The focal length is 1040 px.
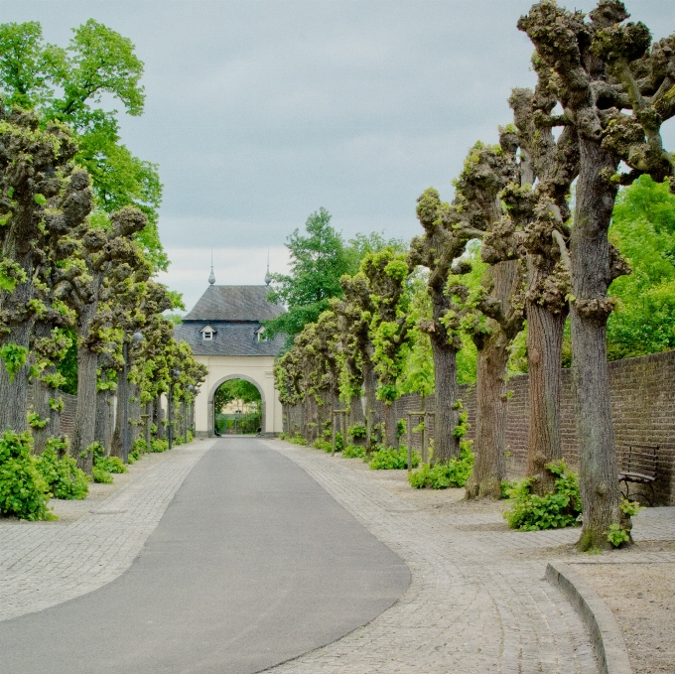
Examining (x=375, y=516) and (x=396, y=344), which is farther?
(x=396, y=344)

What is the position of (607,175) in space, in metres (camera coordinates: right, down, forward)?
(2.95, -1.77, 11.36)

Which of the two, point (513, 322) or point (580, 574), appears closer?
point (580, 574)

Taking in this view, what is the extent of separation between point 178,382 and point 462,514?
48.6 metres

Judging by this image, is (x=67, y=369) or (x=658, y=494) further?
(x=67, y=369)

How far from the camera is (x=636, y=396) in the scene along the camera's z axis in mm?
18016

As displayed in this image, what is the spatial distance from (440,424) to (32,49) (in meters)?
20.2

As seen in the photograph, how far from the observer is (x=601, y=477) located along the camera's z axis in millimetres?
11625

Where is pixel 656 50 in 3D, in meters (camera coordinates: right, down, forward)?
(3.33, -2.99, 10.82)

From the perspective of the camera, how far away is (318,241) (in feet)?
224

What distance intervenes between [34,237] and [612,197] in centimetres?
948

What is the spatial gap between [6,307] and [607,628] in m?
12.5

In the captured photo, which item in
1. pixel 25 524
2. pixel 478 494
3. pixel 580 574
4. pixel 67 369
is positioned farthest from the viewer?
pixel 67 369

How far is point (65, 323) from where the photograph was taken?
64.5 ft

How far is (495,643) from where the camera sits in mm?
7000

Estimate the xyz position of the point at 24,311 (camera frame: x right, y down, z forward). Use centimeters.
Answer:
(-496, -41, 1644)

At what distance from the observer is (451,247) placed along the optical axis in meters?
21.4

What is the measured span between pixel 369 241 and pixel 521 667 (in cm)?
6799

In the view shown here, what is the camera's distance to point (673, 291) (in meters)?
33.1

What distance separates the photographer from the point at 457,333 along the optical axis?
813 inches

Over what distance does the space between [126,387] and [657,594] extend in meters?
26.4

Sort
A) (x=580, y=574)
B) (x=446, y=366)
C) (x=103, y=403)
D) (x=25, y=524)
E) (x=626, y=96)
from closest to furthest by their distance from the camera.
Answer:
1. (x=580, y=574)
2. (x=626, y=96)
3. (x=25, y=524)
4. (x=446, y=366)
5. (x=103, y=403)

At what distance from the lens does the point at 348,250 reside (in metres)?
68.4
